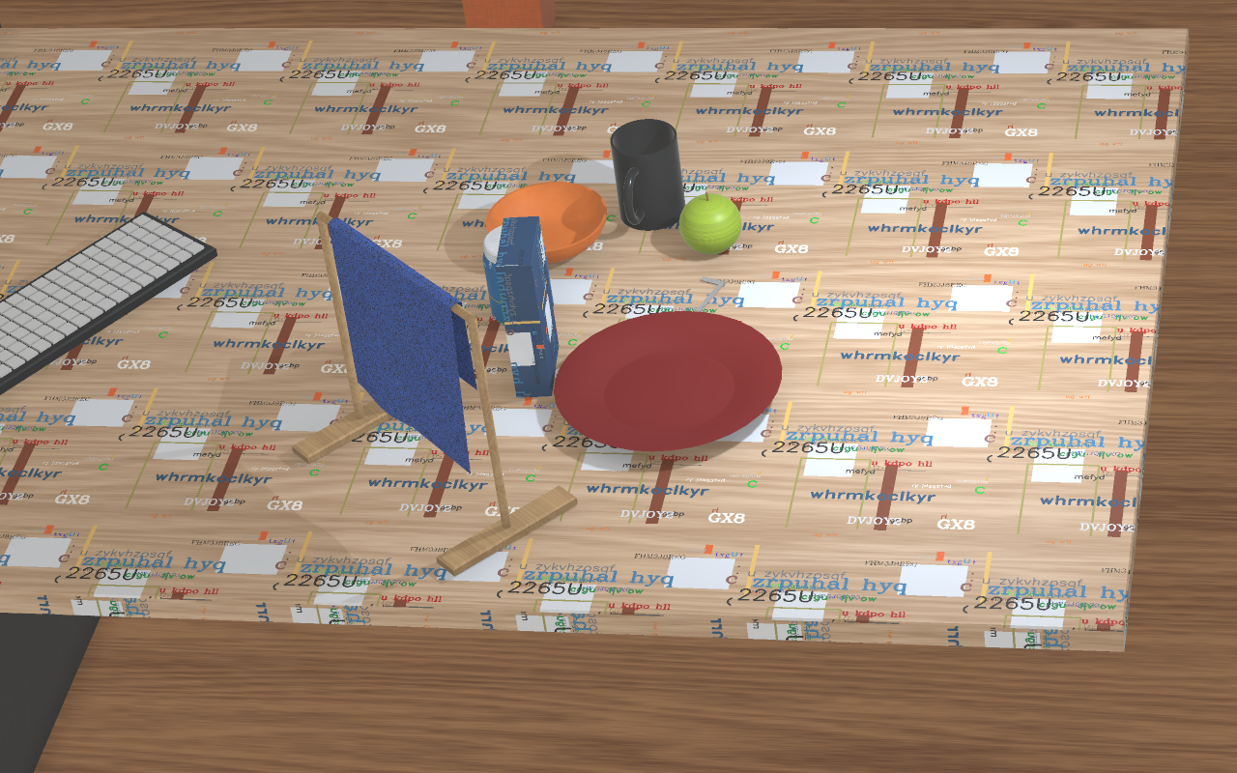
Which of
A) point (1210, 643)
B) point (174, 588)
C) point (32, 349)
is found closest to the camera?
point (174, 588)

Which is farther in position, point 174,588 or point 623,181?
point 623,181

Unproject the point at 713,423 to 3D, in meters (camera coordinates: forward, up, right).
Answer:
(3.905, -0.039, 0.100)

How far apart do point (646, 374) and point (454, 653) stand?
43.85 inches

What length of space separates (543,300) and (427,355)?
25.4 cm

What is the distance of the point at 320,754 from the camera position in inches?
192.20

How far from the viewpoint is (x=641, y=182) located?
417.4 centimetres

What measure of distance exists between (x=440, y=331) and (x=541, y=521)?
0.246 meters

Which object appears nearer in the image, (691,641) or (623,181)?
(623,181)

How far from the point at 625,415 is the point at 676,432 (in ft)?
0.218

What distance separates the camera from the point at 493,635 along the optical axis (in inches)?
198.13

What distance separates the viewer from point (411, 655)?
5.018 metres

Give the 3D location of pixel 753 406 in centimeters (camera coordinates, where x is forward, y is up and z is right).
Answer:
(391.0, -2.1, 14.2)

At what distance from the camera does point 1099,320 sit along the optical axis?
3986mm

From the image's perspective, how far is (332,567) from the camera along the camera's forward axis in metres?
3.799

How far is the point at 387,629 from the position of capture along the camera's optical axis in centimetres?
506.7

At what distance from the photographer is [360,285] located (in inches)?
149.39
